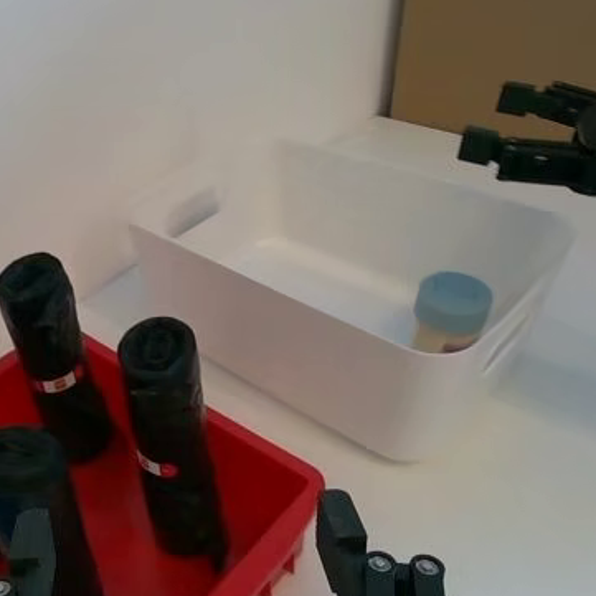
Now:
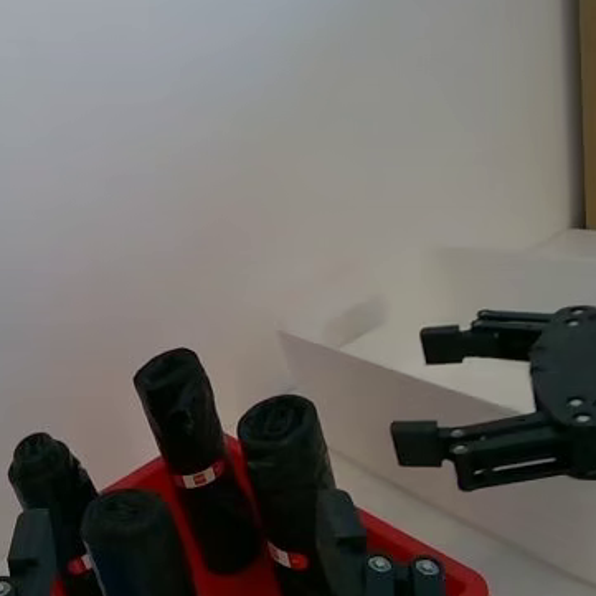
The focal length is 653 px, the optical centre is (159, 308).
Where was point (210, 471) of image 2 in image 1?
[70, 376]
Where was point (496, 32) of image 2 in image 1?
out of view
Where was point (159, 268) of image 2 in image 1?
[2, 147]
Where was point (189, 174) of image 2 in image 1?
[37, 41]
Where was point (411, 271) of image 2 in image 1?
[250, 160]
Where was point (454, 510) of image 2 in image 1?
[282, 397]
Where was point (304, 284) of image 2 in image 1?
[146, 166]
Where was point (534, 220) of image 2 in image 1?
[349, 106]
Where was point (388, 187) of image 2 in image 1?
[232, 67]
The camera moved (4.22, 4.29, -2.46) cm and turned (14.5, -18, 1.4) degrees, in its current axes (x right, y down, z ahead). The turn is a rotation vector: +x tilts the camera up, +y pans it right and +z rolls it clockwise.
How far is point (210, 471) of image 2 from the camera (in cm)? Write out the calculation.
Same point in image 1: (70, 376)
Lens distortion: small
With the camera's turn undone = (70, 376) rotated by (-14.5, 18, -1.4) degrees = (283, 554)
Disparity in y = 554 - 471 = 83 px
Pixels from centre = 554 - 308 = 246 px
Depth = (focal length · move down - pixels from centre · move ahead) / disparity = (653 · 4.29 - 246 · (-2.46)) / 83 = (2801.37 - (-605.16)) / 83 = 3406.53 / 83 = 41.0 cm
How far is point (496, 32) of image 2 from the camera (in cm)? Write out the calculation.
Same point in image 1: out of view, so can't triangulate
Depth ≈ 70.0 cm
